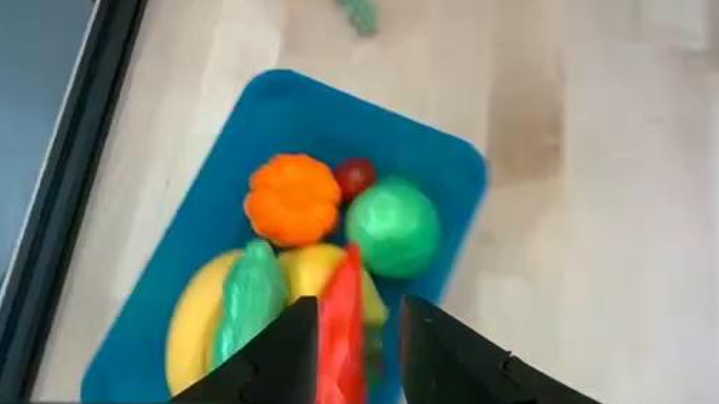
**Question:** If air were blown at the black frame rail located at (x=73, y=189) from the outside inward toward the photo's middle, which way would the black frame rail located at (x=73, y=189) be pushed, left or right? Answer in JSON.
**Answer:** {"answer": "right"}

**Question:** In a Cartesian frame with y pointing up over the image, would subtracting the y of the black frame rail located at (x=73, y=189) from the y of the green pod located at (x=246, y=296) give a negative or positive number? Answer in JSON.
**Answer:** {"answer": "negative"}

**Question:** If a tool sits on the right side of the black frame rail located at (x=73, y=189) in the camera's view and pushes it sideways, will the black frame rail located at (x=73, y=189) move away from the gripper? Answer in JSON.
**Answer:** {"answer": "yes"}

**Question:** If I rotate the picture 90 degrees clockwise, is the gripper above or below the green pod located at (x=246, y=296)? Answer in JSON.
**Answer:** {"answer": "below"}

